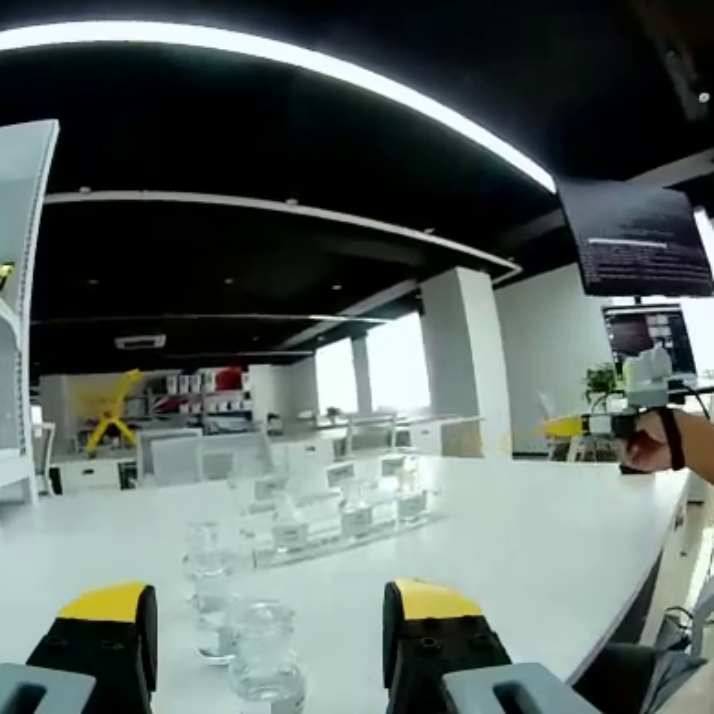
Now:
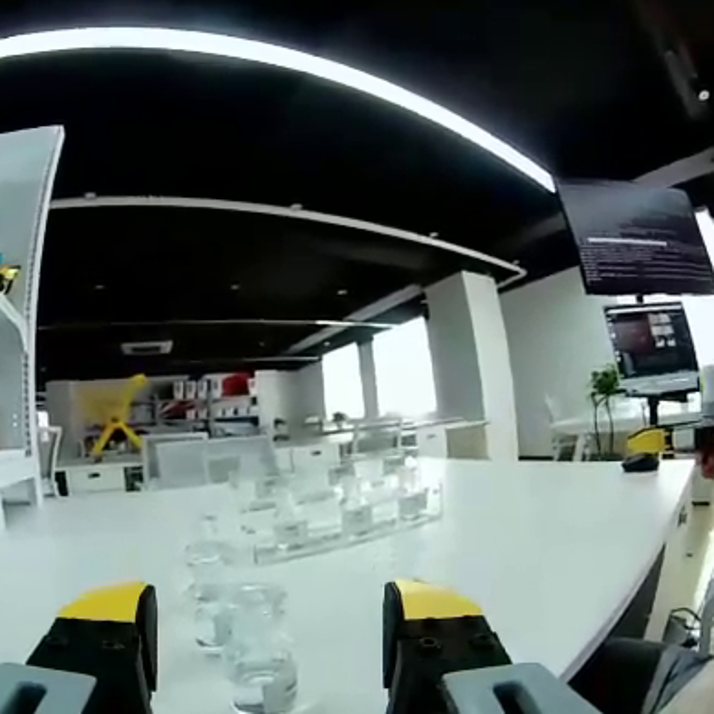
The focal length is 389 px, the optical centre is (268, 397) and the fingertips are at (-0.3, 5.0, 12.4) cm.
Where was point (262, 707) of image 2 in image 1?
out of view
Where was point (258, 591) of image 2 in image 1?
[266, 609]
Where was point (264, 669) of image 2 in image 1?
[271, 683]
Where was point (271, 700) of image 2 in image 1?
out of view
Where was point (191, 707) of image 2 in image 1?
out of view
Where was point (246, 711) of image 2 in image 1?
out of view
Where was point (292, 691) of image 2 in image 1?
[300, 705]
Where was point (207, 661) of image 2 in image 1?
[211, 672]
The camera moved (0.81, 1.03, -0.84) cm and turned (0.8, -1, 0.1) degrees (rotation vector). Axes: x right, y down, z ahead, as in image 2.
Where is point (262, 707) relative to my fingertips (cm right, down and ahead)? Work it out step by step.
Match in image 1: out of view, so can't triangulate
Depth by eye ≈ 17.8 cm
Right of the camera ≈ -0.3 cm
Down from the camera ≈ 18.6 cm
From the fingertips = (right, down, depth) - fingertips = (-0.3, 18.6, 17.8) - (-0.3, 5.0, 12.4) = (0.0, 13.6, 5.4) cm
Between the fingers? no
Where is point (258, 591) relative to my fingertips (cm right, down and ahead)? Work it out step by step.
Match in image 1: (266, 609)
Lens distortion: too large to triangulate
Depth by eye ≈ 20.7 cm
Right of the camera ≈ -0.6 cm
Down from the camera ≈ 11.4 cm
From the fingertips = (right, down, depth) - fingertips = (-0.6, 11.4, 20.7) - (-0.3, 5.0, 12.4) = (-0.3, 6.4, 8.3) cm
Between the fingers? no
